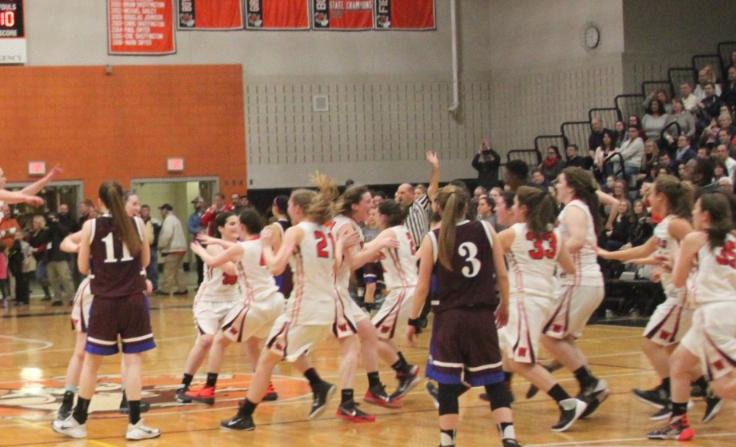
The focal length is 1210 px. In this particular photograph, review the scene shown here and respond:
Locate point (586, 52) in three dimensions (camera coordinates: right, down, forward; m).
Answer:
(4.33, -3.39, 24.24)

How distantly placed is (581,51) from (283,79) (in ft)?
19.9

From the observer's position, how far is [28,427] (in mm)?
8844

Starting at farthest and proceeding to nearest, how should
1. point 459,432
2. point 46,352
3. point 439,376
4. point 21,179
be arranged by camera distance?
point 21,179 → point 46,352 → point 459,432 → point 439,376

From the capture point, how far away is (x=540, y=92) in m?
25.5

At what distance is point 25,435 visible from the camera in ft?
27.8

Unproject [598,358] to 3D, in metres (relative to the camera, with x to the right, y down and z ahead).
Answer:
(2.31, 1.36, 12.28)

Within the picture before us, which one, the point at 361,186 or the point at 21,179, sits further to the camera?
the point at 21,179

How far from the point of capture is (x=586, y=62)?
2421 centimetres

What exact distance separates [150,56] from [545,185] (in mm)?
8551

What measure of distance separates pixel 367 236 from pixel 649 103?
24.0 feet

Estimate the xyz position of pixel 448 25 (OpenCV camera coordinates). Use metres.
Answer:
(1.75, -4.30, 26.56)

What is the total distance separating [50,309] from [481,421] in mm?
13405

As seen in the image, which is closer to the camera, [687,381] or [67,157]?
[687,381]

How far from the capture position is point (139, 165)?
79.3 ft

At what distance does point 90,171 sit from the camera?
2374 cm

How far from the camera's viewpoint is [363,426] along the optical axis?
8667mm

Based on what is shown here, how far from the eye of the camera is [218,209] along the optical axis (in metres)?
20.0

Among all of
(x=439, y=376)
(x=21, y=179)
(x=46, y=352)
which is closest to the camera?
(x=439, y=376)

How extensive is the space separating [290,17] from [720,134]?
33.1 feet

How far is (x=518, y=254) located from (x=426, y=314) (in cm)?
739

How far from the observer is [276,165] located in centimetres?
2516

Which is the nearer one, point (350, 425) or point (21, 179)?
point (350, 425)
